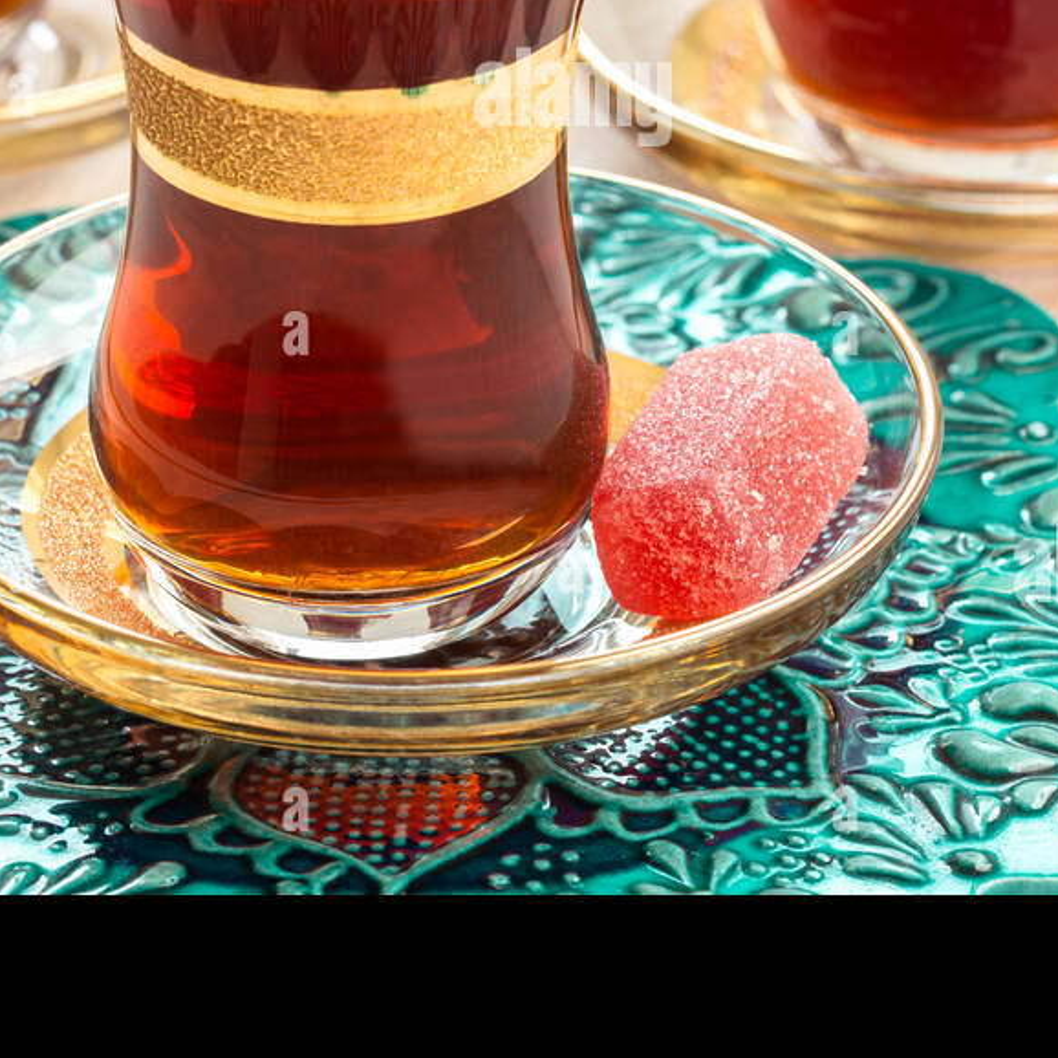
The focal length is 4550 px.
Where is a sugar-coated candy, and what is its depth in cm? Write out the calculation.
Location: (725, 478)
Opposite edges: (623, 604), (824, 359)
Size in pixels = √((824 − 623)² + (604 − 359)²) = 317 px
Actual size ≈ 3.3 cm
Depth = focal length × actual size ÷ size in pixels = 4550 × 3.3 ÷ 317 = 47.4 cm
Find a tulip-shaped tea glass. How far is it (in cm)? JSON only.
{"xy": [345, 158], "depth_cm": 44.8}
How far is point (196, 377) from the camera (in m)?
0.462
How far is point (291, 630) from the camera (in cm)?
46.6
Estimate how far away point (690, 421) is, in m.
0.472
